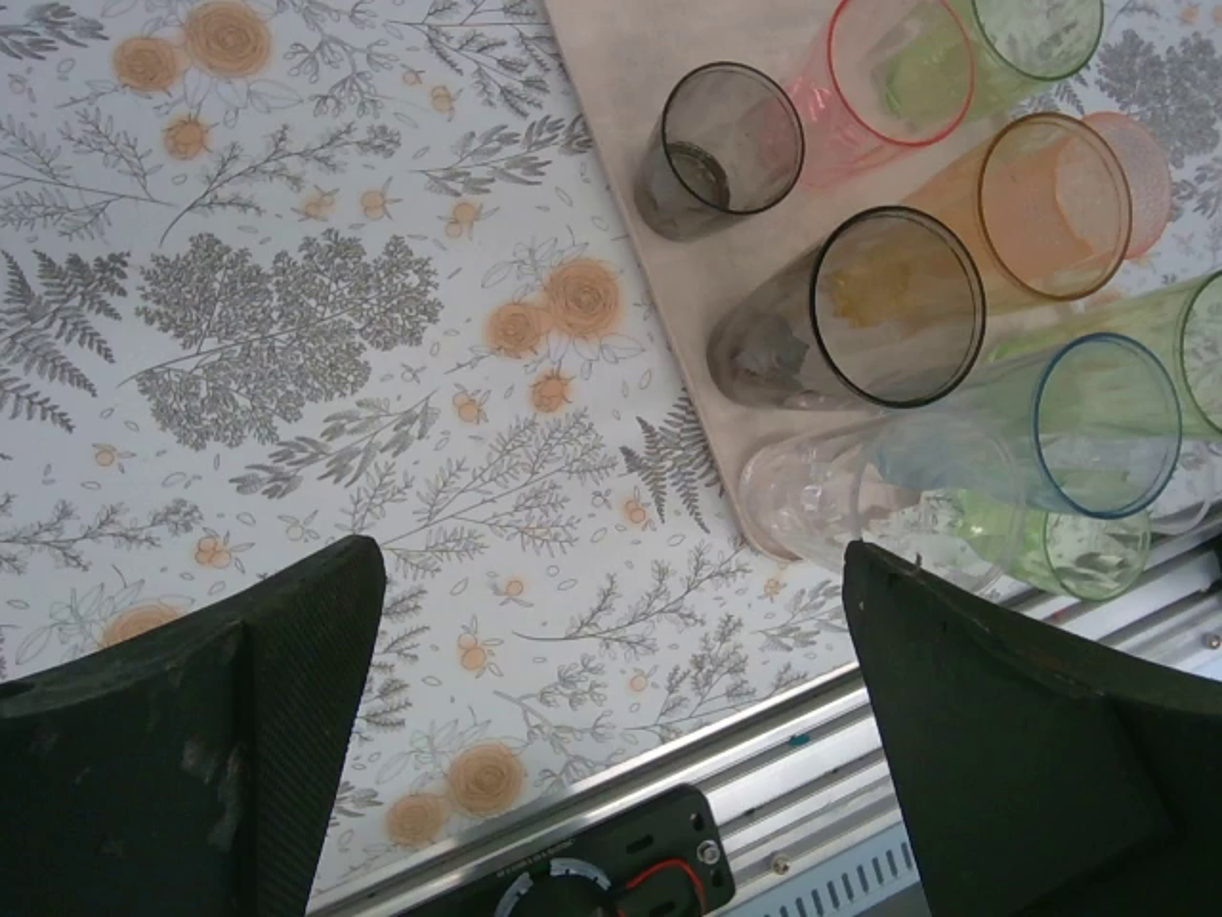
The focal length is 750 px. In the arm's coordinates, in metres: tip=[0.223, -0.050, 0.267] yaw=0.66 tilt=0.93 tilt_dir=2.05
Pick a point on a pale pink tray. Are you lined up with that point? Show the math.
Pale pink tray: at (631, 48)
Where the gripper would land if lowered vertically: (501, 515)
Offset right in the image ≈ 0.070 m
Offset up in the image ≈ 0.265 m
Image right, in the arm's axes = (cos(yaw), sin(yaw)) = (cos(0.66), sin(0.66)) = (0.790, 0.613)
Image up, in the arm's axes = (-sin(yaw), cos(yaw)) = (-0.613, 0.790)
Move = offset right × image right + offset up × image up = 0.070 × (0.790, 0.613) + 0.265 × (-0.613, 0.790) = (-0.107, 0.252) m
Goal = tip + move = (0.223, -0.050) + (-0.107, 0.252) = (0.116, 0.202) m
Length of the move = √((-0.107)² + 0.252²) = 0.274 m
Lined up (within 0.02 m)? 0.274 ≥ 0.02, so no
